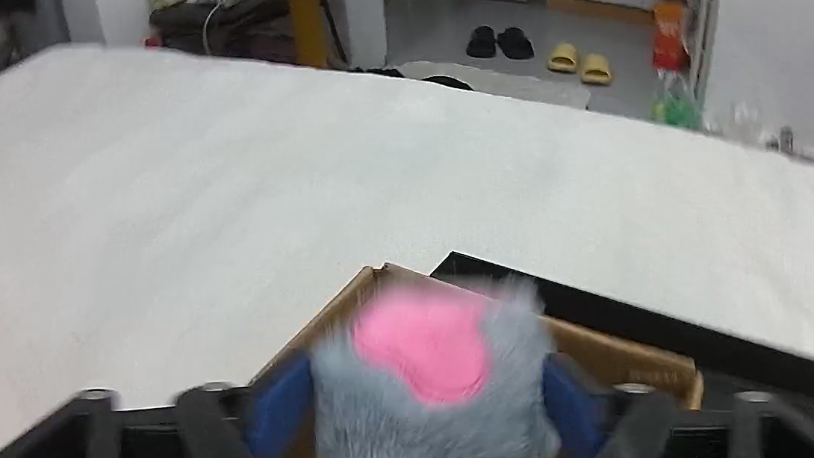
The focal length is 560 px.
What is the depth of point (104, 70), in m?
0.807
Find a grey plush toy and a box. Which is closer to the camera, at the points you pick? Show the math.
Grey plush toy: pixel (428, 389), depth: about 11.6 cm
Box: pixel (610, 362), depth: about 19.2 cm
Depths: 11.6 < 19.2
Closer: grey plush toy
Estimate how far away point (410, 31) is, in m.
2.165
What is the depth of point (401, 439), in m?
0.113
